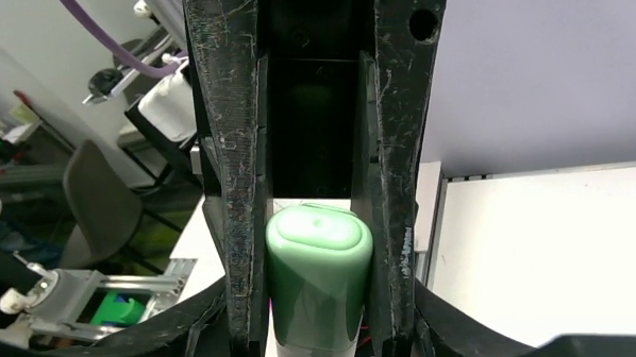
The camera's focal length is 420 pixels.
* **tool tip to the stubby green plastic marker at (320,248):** 6.0 cm
